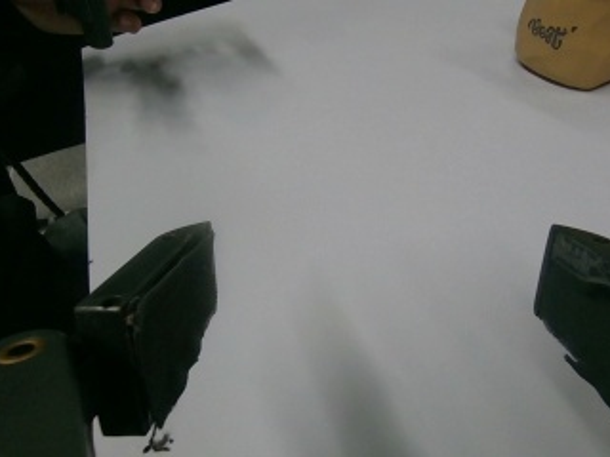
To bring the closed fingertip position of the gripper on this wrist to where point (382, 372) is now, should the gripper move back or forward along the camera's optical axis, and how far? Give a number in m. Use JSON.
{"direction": "forward", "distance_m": 0.050}

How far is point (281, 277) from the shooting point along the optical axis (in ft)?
0.680

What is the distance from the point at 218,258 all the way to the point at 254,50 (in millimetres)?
272

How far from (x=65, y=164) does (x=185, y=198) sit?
4.889 feet

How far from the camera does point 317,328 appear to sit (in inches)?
7.16

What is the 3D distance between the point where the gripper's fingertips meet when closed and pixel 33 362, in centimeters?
7.6

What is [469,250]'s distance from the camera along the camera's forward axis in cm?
19.2

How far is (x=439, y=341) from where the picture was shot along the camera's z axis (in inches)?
6.47

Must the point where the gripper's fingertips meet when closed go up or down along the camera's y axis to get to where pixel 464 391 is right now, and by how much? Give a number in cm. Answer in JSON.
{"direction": "down", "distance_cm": 5.4}

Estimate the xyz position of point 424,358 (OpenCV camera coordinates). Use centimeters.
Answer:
(4.7, 5.2, 16.1)

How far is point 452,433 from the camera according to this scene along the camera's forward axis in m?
0.140

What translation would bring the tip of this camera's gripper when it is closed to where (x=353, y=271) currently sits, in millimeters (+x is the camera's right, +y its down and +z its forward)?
(7, 14, 88)

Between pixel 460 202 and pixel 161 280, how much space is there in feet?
0.586

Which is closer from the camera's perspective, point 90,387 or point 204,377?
point 90,387

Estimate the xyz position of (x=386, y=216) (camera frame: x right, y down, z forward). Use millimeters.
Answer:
(44, -7, 220)

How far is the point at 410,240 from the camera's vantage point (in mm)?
204

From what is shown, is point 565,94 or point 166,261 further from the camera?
point 565,94

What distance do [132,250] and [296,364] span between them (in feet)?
0.421

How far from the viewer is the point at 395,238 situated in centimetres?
20.7

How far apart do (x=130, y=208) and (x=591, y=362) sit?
264mm

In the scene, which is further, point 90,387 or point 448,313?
point 448,313

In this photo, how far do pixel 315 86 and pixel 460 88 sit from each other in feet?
0.375

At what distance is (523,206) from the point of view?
0.203 metres

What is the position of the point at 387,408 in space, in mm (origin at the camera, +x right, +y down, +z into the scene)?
(31, 67, 152)

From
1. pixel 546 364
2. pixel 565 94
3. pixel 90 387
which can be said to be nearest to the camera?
pixel 90 387

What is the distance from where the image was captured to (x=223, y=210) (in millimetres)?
253

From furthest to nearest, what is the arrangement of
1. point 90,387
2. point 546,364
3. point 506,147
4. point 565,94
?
point 565,94 → point 506,147 → point 546,364 → point 90,387
